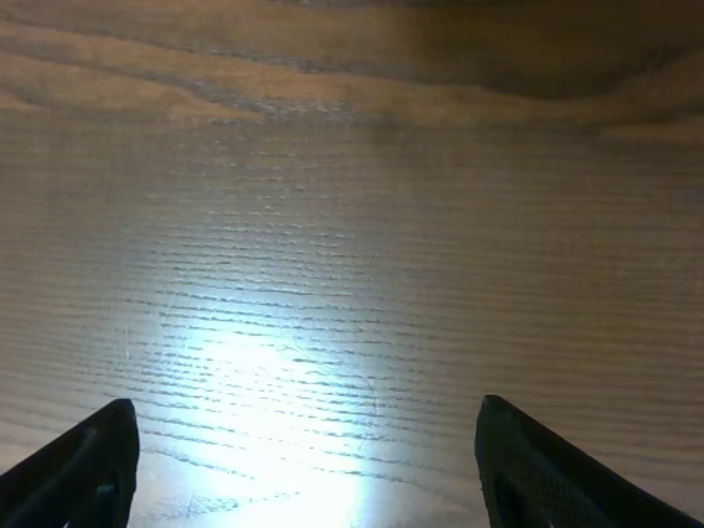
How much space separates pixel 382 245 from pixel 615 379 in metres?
0.120

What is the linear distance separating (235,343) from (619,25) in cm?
20.9

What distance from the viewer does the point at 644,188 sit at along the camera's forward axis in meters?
0.207

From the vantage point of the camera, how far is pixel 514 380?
0.225 meters

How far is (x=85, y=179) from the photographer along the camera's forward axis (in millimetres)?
211

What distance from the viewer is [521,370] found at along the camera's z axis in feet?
0.735

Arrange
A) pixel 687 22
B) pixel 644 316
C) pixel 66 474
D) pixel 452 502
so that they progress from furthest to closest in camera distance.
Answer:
pixel 452 502 > pixel 644 316 > pixel 687 22 > pixel 66 474

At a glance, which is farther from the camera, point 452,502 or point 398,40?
point 452,502

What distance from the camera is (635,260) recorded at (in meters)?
0.213

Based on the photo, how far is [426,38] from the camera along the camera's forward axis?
0.197 metres

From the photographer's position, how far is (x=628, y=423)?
8.96 inches

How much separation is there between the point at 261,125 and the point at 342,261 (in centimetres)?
7.0

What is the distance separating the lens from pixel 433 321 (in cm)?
22.0

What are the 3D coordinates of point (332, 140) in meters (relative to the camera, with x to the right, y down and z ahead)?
(-0.009, -0.053, 0.205)

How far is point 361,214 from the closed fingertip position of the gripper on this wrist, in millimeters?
130

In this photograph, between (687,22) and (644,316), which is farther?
(644,316)

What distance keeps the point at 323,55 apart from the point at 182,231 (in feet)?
0.327

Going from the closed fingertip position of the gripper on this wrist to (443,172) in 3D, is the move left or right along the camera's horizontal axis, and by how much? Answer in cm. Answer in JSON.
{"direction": "right", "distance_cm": 4.8}

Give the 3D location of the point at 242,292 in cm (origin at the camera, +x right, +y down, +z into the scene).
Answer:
(-5.2, 1.3, 22.0)

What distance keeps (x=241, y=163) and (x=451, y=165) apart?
91 mm

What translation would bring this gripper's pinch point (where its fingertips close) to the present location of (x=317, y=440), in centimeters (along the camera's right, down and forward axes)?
(-0.7, 5.3, 14.0)

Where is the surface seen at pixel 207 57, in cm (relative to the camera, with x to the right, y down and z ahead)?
(-6.2, -8.9, 19.9)

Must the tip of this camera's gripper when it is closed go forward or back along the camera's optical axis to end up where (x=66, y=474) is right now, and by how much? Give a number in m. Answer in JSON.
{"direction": "back", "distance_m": 0.029}

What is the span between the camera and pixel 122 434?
85mm

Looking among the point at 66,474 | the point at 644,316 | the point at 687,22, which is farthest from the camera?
the point at 644,316

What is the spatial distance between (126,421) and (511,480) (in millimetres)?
69
